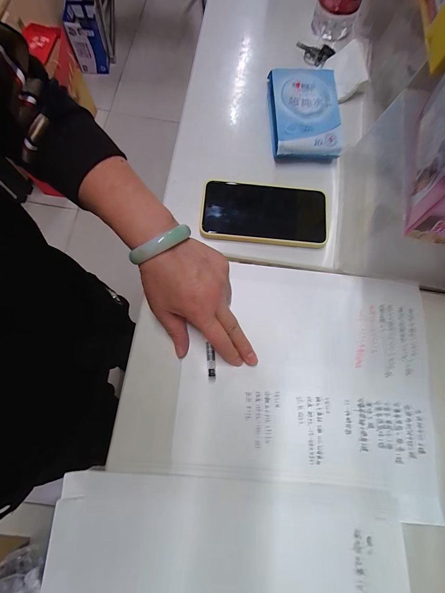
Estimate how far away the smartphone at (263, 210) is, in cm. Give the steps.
Edges: (201, 209), (326, 221)
Physical span across the line of sight: about 16.0 cm
Span in pixels = sqrt((326 - 201)^2 + (221 - 209)^2) = 126 px
Focal length: about 280 px
Distance from the camera = focal length * physical span / span in pixels = 280 * 16.0 / 126 = 35.6 cm
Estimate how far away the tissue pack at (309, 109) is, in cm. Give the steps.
Edges: (304, 68), (304, 160)
Physical span across the line of sight: about 12.7 cm
Span in pixels = 160 - 68 = 92 px
Distance from the camera = focal length * physical span / span in pixels = 280 * 12.7 / 92 = 38.7 cm
